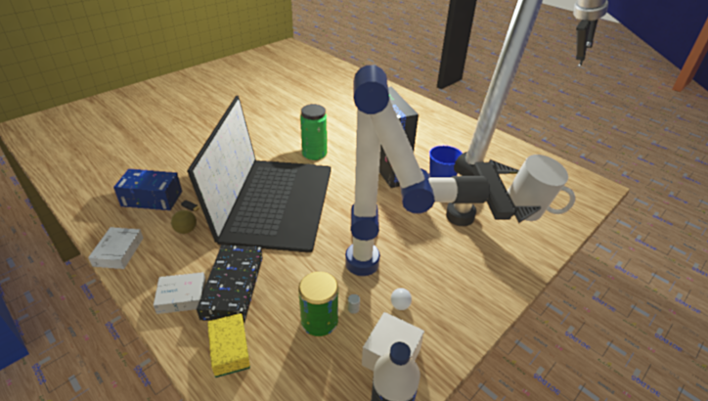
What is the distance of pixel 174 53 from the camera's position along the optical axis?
172.5 cm

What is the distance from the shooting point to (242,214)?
1.12m

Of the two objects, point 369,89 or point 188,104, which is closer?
point 369,89

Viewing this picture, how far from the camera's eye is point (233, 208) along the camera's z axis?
1.14 m

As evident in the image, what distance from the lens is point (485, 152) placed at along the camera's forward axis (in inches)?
39.72

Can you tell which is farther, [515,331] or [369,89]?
[515,331]

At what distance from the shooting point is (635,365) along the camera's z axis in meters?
1.54

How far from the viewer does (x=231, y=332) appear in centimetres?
83.8

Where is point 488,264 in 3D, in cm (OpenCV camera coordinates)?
(30.7, 14.6, 103.4)

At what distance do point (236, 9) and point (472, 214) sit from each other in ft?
4.32

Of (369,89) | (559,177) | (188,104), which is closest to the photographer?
(369,89)

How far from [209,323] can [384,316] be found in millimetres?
326

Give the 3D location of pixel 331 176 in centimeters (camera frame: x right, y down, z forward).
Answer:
(-6.5, -6.8, 127.1)

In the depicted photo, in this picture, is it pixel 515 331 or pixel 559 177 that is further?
pixel 515 331

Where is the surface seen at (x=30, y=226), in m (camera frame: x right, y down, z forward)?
(-1.401, 0.112, 1.977)

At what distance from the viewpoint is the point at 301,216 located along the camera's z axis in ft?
3.68

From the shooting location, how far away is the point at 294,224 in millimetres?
1100

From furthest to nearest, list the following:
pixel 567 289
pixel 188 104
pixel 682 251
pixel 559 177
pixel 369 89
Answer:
pixel 682 251 → pixel 567 289 → pixel 188 104 → pixel 559 177 → pixel 369 89

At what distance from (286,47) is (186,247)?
1225 mm

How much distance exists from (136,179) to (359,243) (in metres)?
0.60

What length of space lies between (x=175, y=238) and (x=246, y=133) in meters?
0.34

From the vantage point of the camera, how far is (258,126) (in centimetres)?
146.6

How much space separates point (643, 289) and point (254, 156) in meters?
1.60
